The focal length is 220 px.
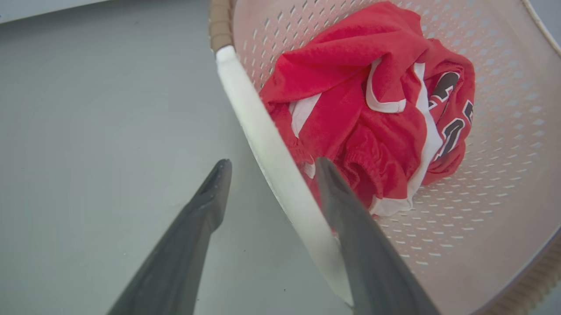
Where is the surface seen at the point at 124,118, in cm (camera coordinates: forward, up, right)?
(24.8, 3.8, -18.2)

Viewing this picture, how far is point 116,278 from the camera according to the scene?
0.221 m

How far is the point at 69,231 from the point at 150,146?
4.86 inches

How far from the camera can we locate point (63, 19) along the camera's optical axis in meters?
0.255

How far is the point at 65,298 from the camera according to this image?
0.690ft

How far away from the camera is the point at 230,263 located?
0.779 ft

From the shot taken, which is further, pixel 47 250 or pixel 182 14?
pixel 182 14

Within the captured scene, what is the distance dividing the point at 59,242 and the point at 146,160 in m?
0.125

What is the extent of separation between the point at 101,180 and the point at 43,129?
0.307 ft

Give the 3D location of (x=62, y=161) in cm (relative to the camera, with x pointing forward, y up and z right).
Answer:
(23.2, -1.2, -24.5)

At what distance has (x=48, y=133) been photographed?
23.4cm

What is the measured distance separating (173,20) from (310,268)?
351 mm

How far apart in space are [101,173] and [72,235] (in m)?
0.072

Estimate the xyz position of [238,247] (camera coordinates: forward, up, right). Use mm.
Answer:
(242, -109, -47)

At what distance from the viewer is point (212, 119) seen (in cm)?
26.1

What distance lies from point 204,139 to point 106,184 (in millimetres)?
118

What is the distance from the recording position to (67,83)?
0.245m

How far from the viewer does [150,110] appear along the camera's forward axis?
0.832 ft

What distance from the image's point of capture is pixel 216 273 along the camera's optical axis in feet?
0.768
